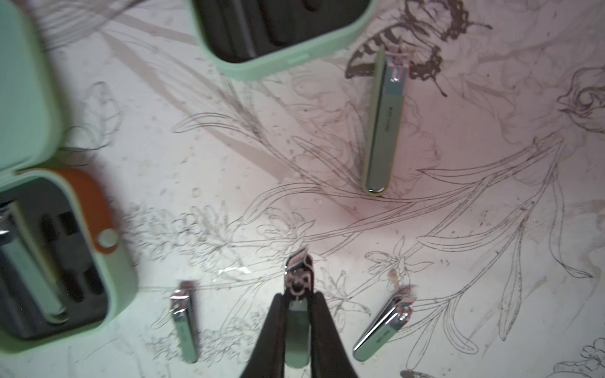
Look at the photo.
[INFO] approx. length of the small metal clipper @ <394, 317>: 2.3 inches.
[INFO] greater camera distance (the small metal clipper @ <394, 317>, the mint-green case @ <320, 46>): The small metal clipper.
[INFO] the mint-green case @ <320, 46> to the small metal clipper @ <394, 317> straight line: 6.6 inches.
